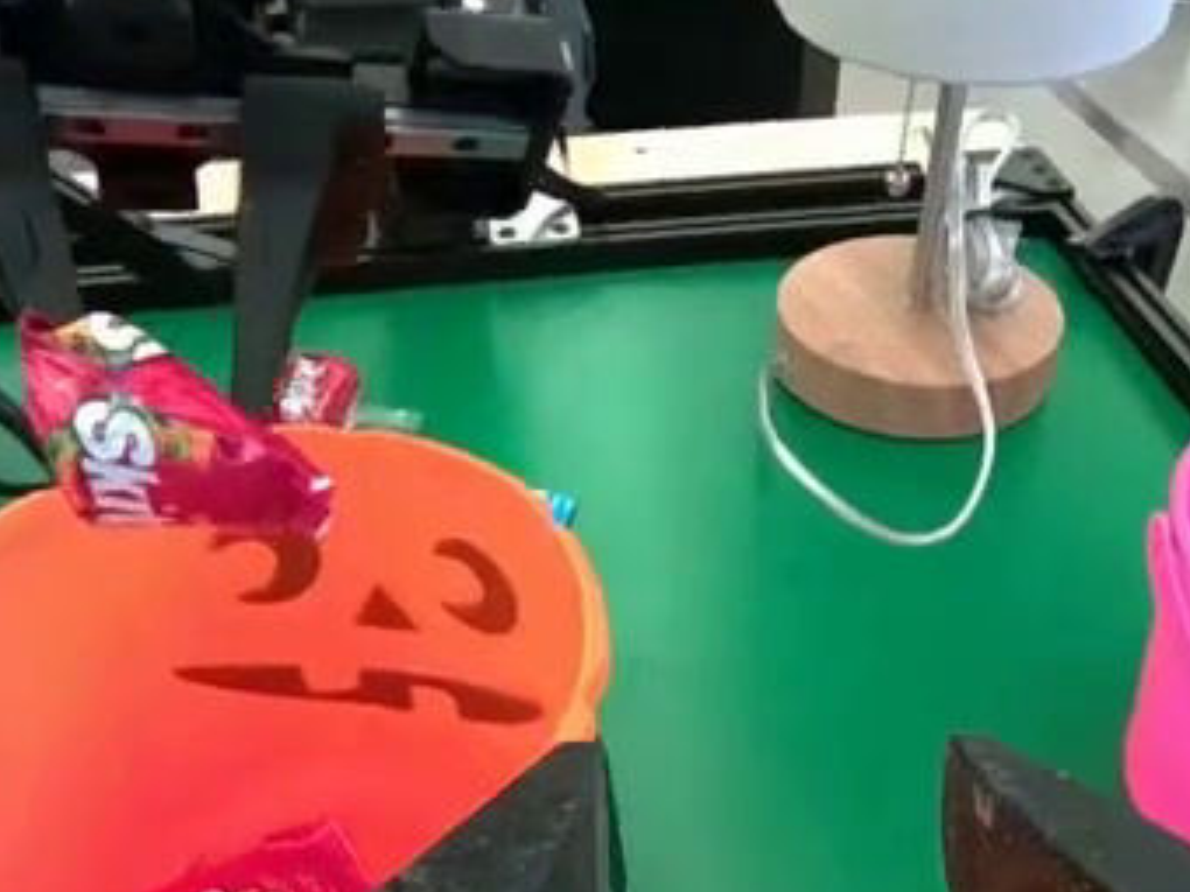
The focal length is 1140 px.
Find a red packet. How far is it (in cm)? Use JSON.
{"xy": [162, 459], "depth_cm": 21.6}
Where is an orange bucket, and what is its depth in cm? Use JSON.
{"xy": [117, 697], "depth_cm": 33.5}
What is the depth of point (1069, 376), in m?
0.570
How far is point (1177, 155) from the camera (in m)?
2.725
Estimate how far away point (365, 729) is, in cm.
38.0
